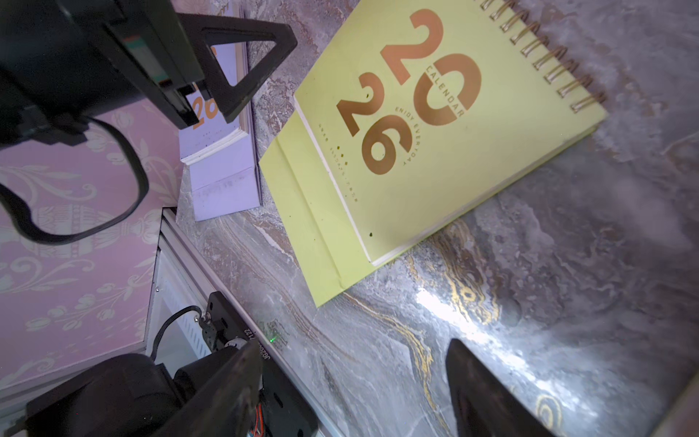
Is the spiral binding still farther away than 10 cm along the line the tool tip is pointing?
No.
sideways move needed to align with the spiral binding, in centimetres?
Right 10.4 cm.
